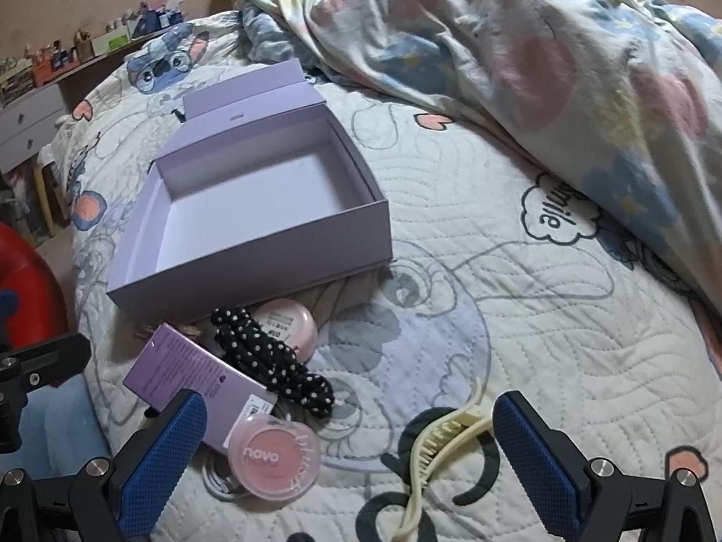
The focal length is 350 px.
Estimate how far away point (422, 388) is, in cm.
22.2
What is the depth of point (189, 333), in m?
0.24
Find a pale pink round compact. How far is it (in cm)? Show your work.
Location: (295, 325)
Edges: (266, 302), (316, 345)
Apparent span = sqrt((316 - 266)**2 + (345 - 302)**2) = 66 px
True span ~ 4.8 cm
Depth = focal length * true span / apparent span = 350 * 4.8 / 66 = 25.5 cm
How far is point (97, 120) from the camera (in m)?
0.54
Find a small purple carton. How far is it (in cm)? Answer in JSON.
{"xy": [187, 370], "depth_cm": 19.3}
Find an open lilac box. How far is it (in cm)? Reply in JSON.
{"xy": [267, 254], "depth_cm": 23.3}
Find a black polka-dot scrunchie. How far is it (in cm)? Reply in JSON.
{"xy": [272, 355], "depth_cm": 20.7}
